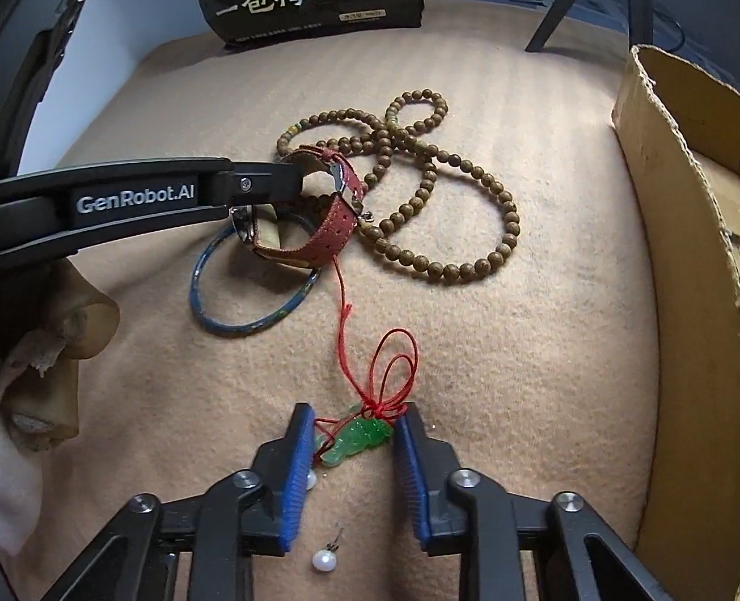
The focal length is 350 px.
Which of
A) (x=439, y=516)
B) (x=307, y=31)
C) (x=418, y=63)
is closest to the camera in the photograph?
(x=439, y=516)

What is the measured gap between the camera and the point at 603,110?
17.8 centimetres

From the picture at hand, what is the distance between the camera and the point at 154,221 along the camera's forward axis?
2.90 inches

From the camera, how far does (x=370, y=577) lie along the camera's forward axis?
0.306 ft

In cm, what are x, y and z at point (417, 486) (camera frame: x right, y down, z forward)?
(1.2, 4.4, 7.4)

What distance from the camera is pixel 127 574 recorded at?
35 mm

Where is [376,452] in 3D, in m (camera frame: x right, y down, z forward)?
(0.003, 0.053, 0.114)

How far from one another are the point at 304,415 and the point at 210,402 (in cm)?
5.5

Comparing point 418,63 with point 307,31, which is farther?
point 307,31

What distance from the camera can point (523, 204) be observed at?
149mm

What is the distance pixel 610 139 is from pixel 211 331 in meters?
0.252

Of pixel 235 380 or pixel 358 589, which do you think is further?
pixel 235 380

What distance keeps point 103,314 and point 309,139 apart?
0.158m

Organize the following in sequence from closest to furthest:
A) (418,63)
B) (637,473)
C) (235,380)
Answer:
(637,473) < (235,380) < (418,63)

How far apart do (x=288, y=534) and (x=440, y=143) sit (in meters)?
0.188

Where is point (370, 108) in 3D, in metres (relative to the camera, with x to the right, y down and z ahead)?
(0.001, -0.126, 0.203)

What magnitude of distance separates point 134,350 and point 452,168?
19.0 centimetres

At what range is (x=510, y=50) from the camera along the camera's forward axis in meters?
0.225

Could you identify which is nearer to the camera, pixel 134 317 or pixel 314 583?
pixel 314 583

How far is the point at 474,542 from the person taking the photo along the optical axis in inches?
2.08

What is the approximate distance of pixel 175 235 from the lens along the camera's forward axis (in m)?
0.183

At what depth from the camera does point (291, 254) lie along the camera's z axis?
0.453 ft

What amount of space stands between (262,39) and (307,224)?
30.8 cm
